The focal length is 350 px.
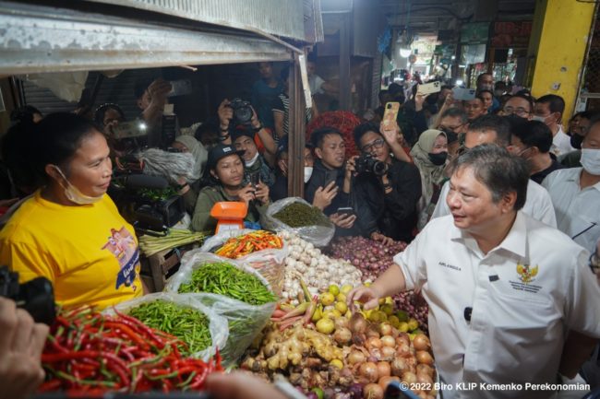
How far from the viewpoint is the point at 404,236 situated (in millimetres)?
4277

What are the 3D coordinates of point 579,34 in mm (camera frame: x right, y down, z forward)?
(5430, -3213, 6812)

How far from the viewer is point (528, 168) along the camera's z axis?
2.04 m

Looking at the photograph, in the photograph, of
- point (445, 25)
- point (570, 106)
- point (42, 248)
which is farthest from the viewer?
point (445, 25)

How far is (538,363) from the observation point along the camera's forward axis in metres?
2.07

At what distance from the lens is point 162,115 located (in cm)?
493

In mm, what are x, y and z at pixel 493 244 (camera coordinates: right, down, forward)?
(1158, 271, 2098)

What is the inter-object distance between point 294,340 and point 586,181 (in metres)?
2.92

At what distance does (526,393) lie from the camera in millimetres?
2105

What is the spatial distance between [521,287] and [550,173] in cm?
196

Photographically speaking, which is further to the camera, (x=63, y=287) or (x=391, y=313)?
(x=391, y=313)

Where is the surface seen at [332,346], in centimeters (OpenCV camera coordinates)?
(22, 98, 234)

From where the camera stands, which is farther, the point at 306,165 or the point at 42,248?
the point at 306,165

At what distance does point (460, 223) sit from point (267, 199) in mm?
2320

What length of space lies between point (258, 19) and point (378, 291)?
7.21 ft

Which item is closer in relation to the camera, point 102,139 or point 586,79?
point 102,139

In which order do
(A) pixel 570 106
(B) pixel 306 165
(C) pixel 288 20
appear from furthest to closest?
(A) pixel 570 106 → (B) pixel 306 165 → (C) pixel 288 20

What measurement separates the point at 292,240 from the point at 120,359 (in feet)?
6.66

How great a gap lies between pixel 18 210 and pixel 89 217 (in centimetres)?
33

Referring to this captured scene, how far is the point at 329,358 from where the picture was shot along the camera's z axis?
86.0 inches

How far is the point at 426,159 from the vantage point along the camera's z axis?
4.66 meters

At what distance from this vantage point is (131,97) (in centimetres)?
632

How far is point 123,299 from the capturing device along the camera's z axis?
218 centimetres
